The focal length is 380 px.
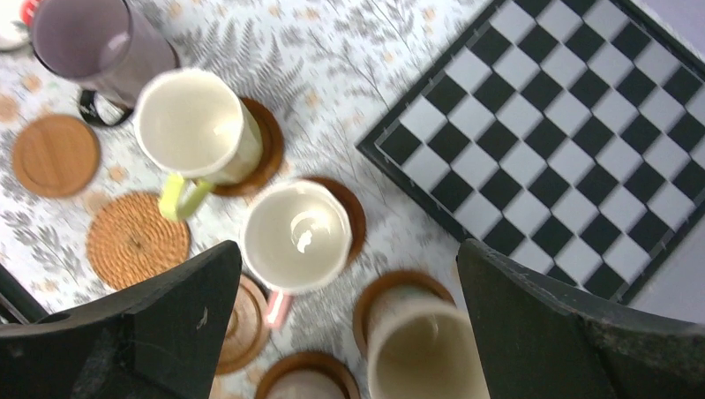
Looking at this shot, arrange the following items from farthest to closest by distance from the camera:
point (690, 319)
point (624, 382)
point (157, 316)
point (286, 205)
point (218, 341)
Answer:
point (690, 319)
point (286, 205)
point (218, 341)
point (157, 316)
point (624, 382)

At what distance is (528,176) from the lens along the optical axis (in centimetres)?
39.2

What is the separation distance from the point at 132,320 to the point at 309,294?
334mm

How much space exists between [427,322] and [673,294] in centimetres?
28.1

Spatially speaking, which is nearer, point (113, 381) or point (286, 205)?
point (113, 381)

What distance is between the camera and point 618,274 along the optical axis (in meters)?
0.387

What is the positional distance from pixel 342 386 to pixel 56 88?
0.442m

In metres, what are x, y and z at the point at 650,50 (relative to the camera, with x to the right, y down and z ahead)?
(0.319, -0.159, 0.405)

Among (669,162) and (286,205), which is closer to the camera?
(286,205)

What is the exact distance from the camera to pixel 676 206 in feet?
1.291

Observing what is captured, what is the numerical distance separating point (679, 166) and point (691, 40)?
5.39 inches

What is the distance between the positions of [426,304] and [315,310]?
16.4 centimetres

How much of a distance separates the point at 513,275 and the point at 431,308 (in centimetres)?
17.0

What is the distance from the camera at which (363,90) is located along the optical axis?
417mm

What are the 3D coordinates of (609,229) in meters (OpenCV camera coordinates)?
(0.264, 0.031, 0.390)

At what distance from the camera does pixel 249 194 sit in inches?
15.97

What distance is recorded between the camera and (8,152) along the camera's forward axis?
40.7cm

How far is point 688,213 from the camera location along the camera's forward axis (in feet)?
1.290

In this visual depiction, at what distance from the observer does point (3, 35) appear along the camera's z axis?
410 mm

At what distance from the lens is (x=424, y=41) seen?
1.384ft

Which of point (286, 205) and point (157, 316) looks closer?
point (157, 316)

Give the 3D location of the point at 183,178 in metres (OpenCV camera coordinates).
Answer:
(-0.132, -0.016, 0.297)

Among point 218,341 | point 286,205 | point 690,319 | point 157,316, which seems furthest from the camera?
point 690,319
